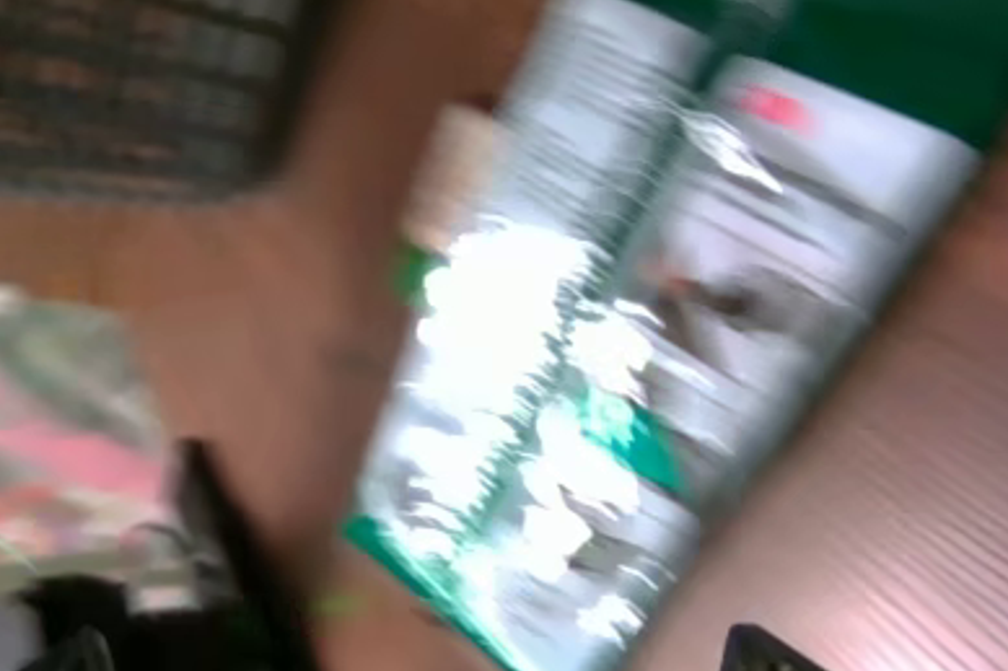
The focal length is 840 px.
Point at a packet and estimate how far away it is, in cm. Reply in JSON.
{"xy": [776, 86], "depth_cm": 24.1}
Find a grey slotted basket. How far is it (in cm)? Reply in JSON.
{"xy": [84, 71], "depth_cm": 48.9}
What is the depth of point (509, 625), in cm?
34.7
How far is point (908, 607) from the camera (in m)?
0.244
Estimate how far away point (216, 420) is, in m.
0.698
